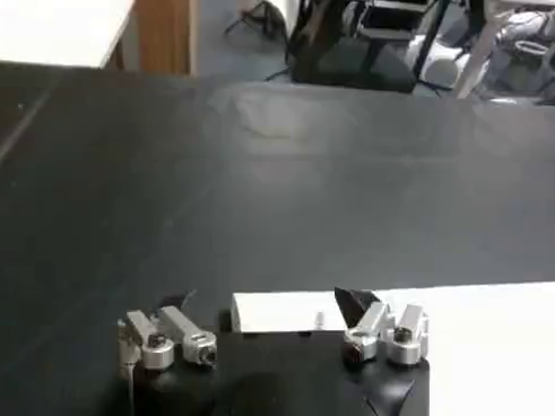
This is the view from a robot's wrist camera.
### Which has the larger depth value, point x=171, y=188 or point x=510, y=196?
point x=510, y=196

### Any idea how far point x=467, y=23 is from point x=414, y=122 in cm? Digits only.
290.1

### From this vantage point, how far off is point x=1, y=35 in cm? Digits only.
53.8

